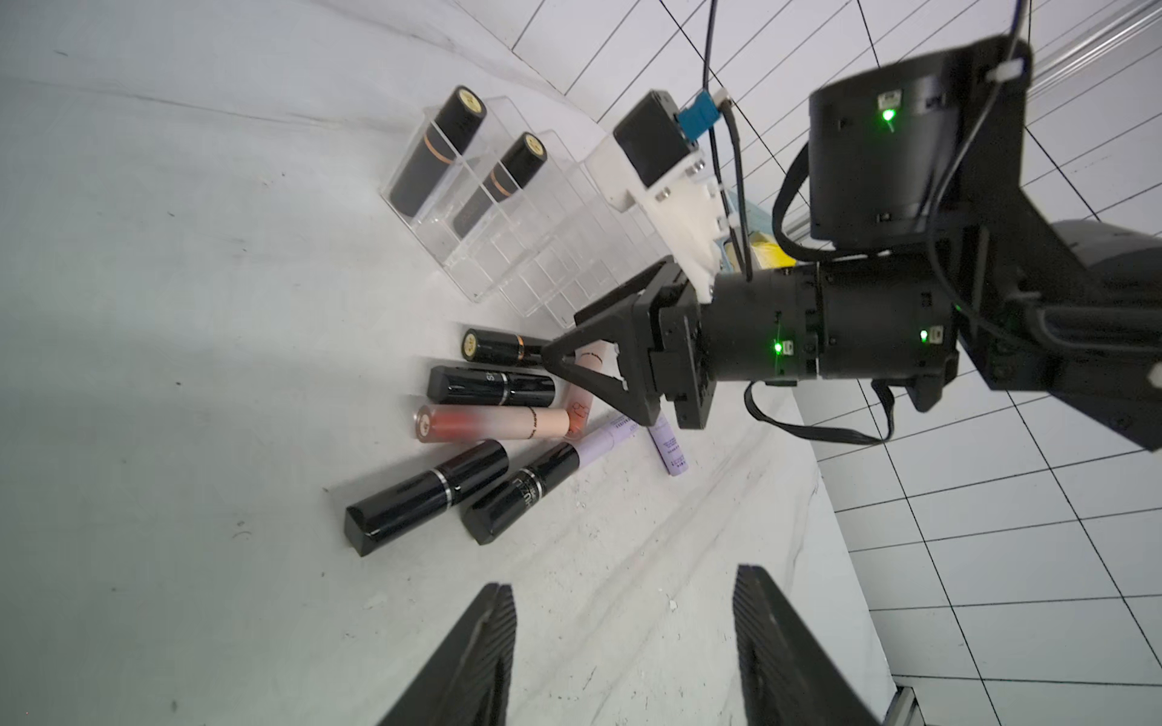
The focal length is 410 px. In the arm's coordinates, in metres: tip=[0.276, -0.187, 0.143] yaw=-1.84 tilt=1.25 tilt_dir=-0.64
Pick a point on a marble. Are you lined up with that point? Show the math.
Marble: at (232, 316)
Going straight down, the gripper lands at: (378, 629)
Error right in the image ≈ -0.091 m
Error up in the image ≈ 0.099 m
Image right, in the arm's axes = (cos(yaw), sin(yaw)) = (cos(-1.84), sin(-1.84)) = (-0.266, -0.964)
Image up, in the arm's axes = (-sin(yaw), cos(yaw)) = (0.964, -0.266)
Move = error right × image right + error up × image up = -0.091 × (-0.266, -0.964) + 0.099 × (0.964, -0.266) = (0.120, 0.061) m
New position = tip + move = (0.276, -0.187) + (0.120, 0.061) = (0.396, -0.126) m
Distance to move = √(0.120² + 0.061²) = 0.135 m
Lined up (within 0.02 m)? 0.135 ≥ 0.02, so no
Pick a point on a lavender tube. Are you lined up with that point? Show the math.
Lavender tube: at (672, 452)
Going straight down, the gripper lands at: (378, 629)
Error right in the image ≈ 0.200 m
Error up in the image ≈ 0.130 m
Image right, in the arm's axes = (cos(yaw), sin(yaw)) = (cos(-1.84), sin(-1.84)) = (-0.266, -0.964)
Image up, in the arm's axes = (-sin(yaw), cos(yaw)) = (0.964, -0.266)
Move = error right × image right + error up × image up = 0.200 × (-0.266, -0.964) + 0.130 × (0.964, -0.266) = (0.072, -0.227) m
New position = tip + move = (0.276, -0.187) + (0.072, -0.227) = (0.348, -0.414) m
Distance to move = √(0.072² + (-0.227)²) = 0.238 m
Lined up (within 0.02 m)? 0.238 ≥ 0.02, so no
